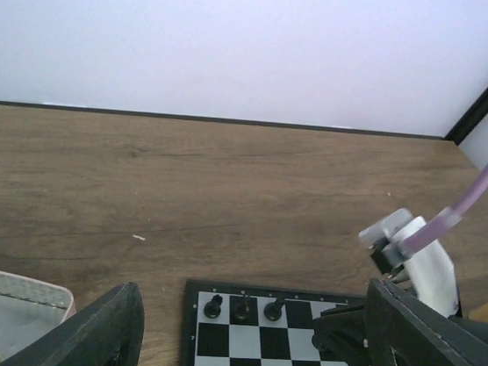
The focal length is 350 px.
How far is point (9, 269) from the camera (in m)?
0.341
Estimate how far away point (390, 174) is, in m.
0.653
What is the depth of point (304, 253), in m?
0.461
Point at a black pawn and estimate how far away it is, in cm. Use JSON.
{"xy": [212, 310], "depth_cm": 34.8}
